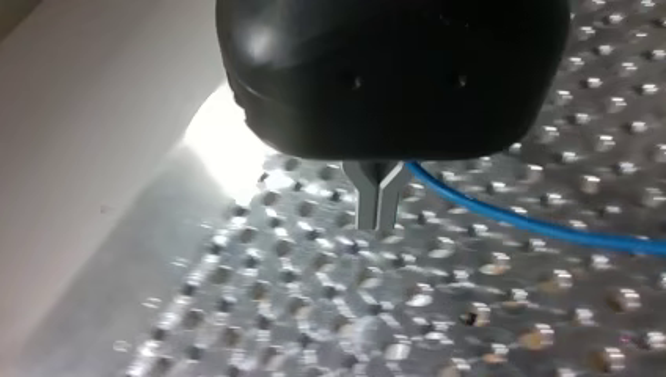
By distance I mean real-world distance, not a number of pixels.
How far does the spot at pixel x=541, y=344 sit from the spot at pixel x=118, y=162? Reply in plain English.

Around 8.9 inches, point to point.

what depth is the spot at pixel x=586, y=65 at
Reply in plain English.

About 8.0 inches.

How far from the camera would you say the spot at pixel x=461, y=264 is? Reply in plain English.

The spot at pixel x=461, y=264 sits about 6.8 inches away.

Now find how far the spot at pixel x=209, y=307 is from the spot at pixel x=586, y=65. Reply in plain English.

Just about 7.4 inches.

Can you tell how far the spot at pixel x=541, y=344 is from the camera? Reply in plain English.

I'd say 6.0 inches.

